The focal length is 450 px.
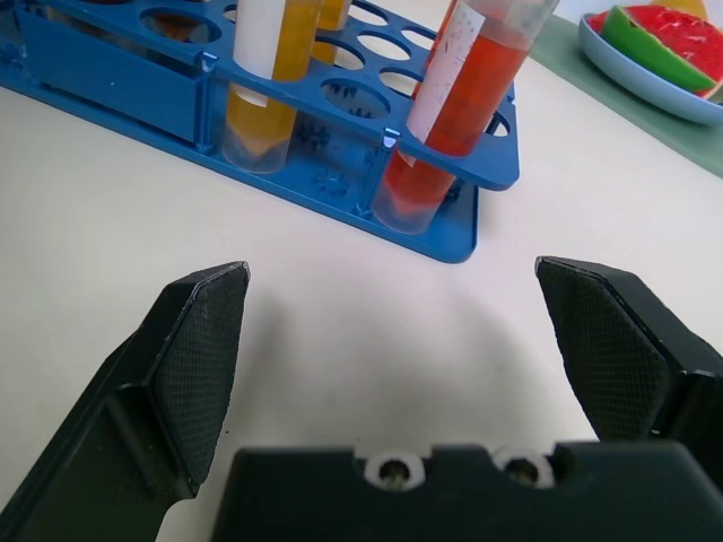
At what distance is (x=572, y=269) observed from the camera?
8.9cm

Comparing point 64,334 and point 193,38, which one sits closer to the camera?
point 64,334

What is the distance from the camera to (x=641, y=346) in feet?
0.22

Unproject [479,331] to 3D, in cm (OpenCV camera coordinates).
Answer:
(4.9, 2.4, 17.7)

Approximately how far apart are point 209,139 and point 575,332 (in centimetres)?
15.4

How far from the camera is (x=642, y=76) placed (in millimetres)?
387

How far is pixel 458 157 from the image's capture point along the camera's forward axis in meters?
0.17

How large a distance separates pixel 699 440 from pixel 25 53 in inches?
9.60

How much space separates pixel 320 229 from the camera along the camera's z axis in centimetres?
18.8

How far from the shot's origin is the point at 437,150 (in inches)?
6.45

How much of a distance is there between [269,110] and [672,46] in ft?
1.45

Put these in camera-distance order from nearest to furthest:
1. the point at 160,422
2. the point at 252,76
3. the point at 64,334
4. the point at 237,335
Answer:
the point at 160,422 < the point at 237,335 < the point at 64,334 < the point at 252,76

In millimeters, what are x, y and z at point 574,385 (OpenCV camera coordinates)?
(44, 23, 90)

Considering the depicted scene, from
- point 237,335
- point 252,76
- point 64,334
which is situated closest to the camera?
point 237,335

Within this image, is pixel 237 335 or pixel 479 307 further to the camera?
pixel 479 307

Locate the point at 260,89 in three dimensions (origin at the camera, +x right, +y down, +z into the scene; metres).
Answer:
(-0.034, -0.064, 0.159)

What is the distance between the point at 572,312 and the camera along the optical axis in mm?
90

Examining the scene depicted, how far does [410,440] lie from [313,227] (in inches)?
3.65

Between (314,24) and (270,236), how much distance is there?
78 millimetres

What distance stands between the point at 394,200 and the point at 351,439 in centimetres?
9.5

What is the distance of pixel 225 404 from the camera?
8.7cm

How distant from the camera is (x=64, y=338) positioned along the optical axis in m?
0.12

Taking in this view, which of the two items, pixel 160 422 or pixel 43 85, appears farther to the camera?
pixel 43 85
